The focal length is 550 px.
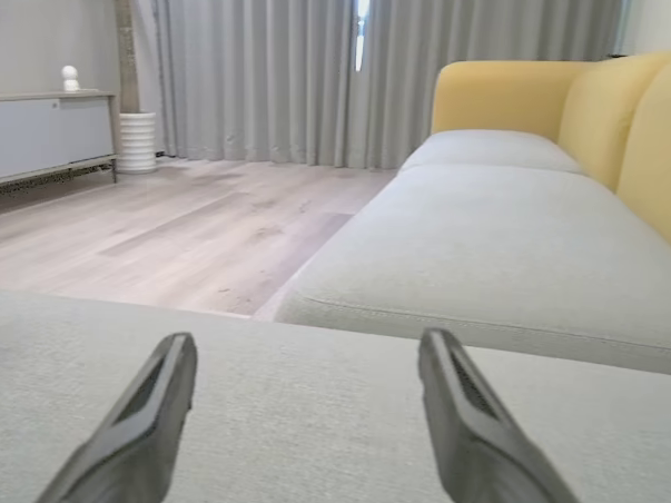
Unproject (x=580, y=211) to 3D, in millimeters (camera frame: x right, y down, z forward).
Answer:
(447, -70, 1043)

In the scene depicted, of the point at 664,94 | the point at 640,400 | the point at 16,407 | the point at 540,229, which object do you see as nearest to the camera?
the point at 16,407

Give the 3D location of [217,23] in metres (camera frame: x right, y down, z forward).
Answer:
(-0.821, -1.564, 3.884)

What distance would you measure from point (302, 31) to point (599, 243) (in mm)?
3327

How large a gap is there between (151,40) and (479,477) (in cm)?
442.3

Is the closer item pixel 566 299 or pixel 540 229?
pixel 566 299

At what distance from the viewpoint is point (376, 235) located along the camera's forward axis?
2.789 ft

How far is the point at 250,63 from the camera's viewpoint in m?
3.90

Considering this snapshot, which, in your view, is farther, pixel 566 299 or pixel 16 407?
pixel 566 299

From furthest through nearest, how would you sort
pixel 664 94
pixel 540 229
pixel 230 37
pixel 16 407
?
pixel 230 37
pixel 664 94
pixel 540 229
pixel 16 407

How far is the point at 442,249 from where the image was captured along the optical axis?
0.76 m

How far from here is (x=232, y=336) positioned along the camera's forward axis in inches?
18.13

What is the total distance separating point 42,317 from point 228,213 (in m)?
2.06

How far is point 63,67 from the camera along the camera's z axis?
3041 millimetres

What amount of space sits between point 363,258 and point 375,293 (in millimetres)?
91

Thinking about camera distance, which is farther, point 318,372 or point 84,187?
point 84,187

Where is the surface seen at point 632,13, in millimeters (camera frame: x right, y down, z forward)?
(1530, -1222, 3021)

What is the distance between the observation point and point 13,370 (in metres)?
0.38

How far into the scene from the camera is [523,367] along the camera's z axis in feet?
1.43

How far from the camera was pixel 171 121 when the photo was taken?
13.544ft

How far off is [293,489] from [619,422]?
22.2 centimetres

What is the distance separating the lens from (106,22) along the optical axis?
348.7cm

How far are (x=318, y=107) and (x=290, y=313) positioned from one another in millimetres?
3354
